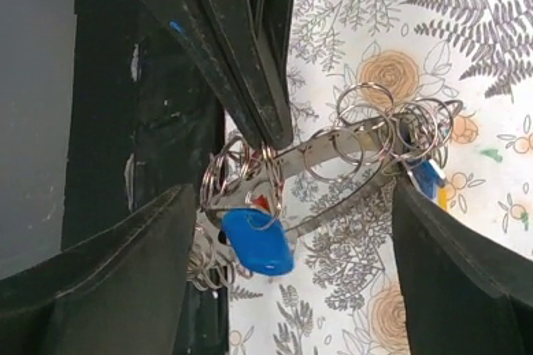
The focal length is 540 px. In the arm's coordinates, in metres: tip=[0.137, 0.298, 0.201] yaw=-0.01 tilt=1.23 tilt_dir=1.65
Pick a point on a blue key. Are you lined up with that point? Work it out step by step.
Blue key: at (255, 233)
Where the gripper would land, going straight down: (376, 263)
Error right in the picture ≈ -0.024 m
Error up in the picture ≈ -0.003 m
Picture right, in the arm's axes = (cos(yaw), sin(yaw)) = (cos(-0.01), sin(-0.01)) = (1.000, -0.010)
Picture up, in the arm's axes = (-sin(yaw), cos(yaw)) = (0.010, 1.000)
Move = error right * picture right + error up * picture up = -0.024 * (1.000, -0.010) + (-0.003) * (0.010, 1.000) = (-0.024, -0.003) m
New position = tip + move = (0.137, 0.298) + (-0.024, -0.003) = (0.113, 0.295) m
Length of the move = sqrt((-0.024)^2 + (-0.003)^2) = 0.024 m
Lined up (within 0.02 m)? 0.024 >= 0.02, so no
